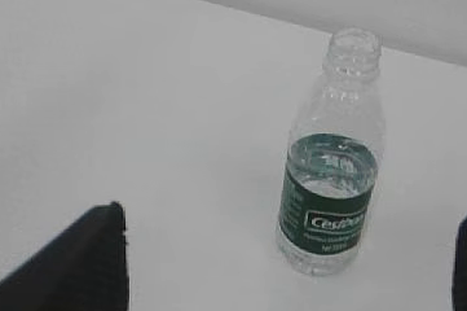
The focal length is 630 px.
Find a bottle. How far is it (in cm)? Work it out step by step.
Position in the image: (335, 140)
Endpoints: (289, 144), (381, 159)
Apparent size = √((381 − 289)² + (159 − 144)²) = 93 px
Real size ≈ 5.7 cm
Distance from the camera = focal length × real size ÷ apparent size = 630 × 5.7 ÷ 93 = 38.6 cm
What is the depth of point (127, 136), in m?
0.528
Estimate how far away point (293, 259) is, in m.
0.431
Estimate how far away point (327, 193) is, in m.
0.386
